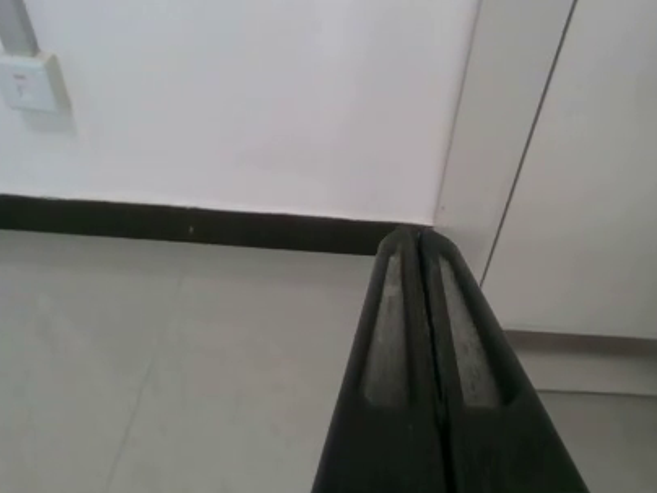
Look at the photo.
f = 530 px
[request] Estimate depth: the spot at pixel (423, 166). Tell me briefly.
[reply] About 0.839 m from the camera.
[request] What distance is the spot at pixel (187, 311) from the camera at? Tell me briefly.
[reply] 0.837 m or so.
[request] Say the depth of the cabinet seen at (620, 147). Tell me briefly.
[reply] 0.489 m, roughly.
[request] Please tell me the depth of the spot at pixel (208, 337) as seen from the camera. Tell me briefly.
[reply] That's 0.806 m.
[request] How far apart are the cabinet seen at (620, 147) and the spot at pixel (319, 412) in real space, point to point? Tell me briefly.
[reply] Estimated: 0.501 m.
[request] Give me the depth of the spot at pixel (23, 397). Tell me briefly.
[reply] That's 0.728 m.
